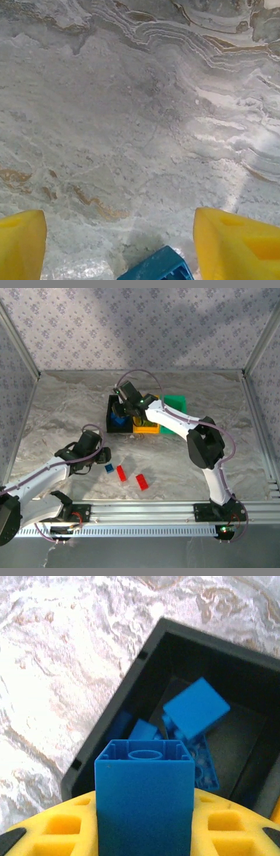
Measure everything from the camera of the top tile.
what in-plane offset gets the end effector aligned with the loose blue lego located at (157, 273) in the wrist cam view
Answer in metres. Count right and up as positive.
0.018, -0.047
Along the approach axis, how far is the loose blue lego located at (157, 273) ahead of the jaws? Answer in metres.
0.016
